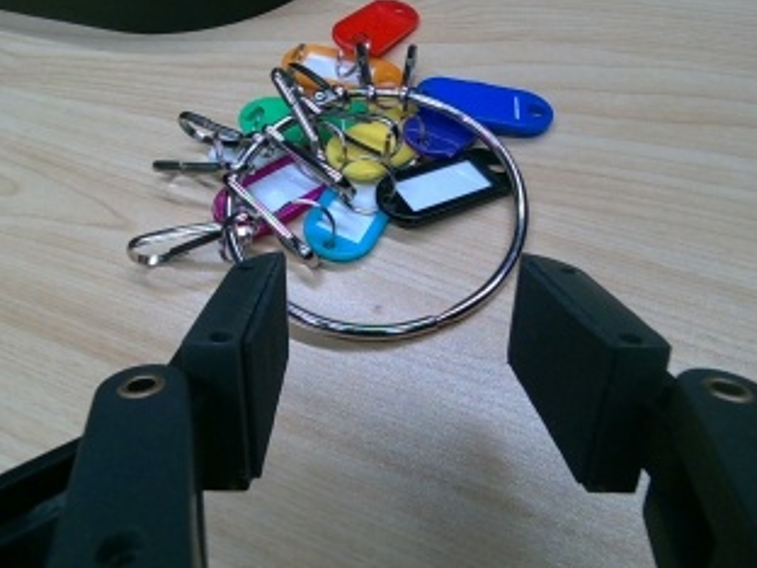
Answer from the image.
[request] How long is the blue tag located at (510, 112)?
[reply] 3.9 cm
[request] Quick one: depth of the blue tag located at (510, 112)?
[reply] 17.6 cm
